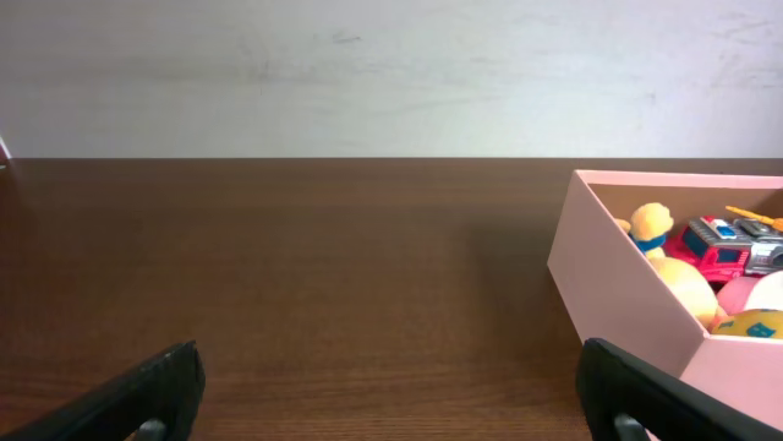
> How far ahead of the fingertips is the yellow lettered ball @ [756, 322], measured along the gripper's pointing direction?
12.6 centimeters
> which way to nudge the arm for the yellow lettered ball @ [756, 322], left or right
right
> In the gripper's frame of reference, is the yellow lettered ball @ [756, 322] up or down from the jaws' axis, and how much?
9.6 centimeters down
